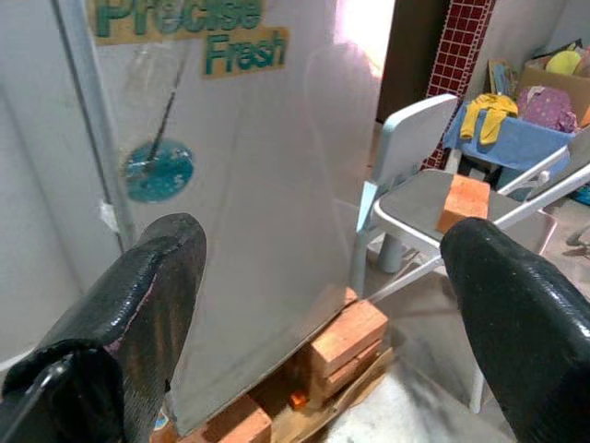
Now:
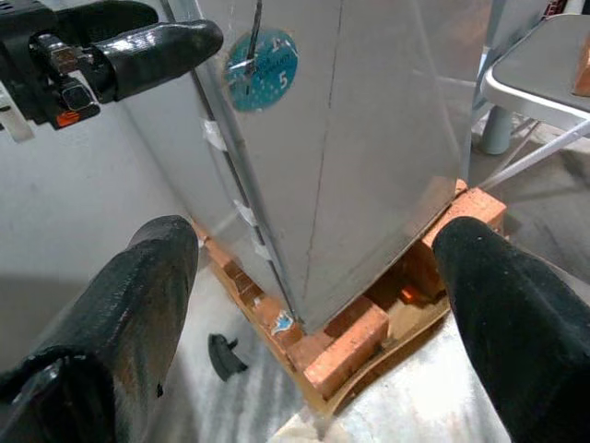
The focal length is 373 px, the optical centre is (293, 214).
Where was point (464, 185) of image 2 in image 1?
[354, 296]
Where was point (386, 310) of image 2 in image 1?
[272, 416]
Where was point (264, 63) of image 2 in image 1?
[162, 165]
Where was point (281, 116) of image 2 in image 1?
[173, 210]
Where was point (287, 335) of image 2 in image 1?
[158, 437]
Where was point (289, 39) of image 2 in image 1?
[188, 151]
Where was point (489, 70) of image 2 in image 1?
[377, 202]
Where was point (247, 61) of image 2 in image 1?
[147, 162]
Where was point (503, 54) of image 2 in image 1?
[388, 191]
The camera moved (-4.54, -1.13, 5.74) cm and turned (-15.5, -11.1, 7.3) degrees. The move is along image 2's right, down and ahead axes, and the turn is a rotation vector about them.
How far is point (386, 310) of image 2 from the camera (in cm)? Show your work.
Match in image 1: (272, 416)
Lens distortion: small
Without the rotation = (272, 416) rotated by (15.5, 11.1, -7.3) degrees = (361, 298)
Shift in x = 361 - 386 = -25 px
Pixels from centre = 361 - 293 = 68 px
Depth = (focal length * move right - pixels from centre * move ahead) / shift = (373 * (-4.54) - 68 * 5.74) / (-25) = (-1693.42 - 390.32) / (-25) = -2083.74 / (-25) = 83.3 cm
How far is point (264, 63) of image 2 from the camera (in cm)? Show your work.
Match in image 1: (162, 165)
Lens distortion: small
Without the rotation = (162, 165) rotated by (15.5, 11.1, -7.3) degrees = (221, 75)
Shift in x = 221 - 264 = -43 px
Pixels from centre = 221 - 293 = -72 px
Depth = (focal length * move right - pixels from centre * move ahead) / shift = (373 * (-4.54) - (-72) * 5.74) / (-43) = (-1693.42 - (-413.28)) / (-43) = -1280.14 / (-43) = 29.8 cm
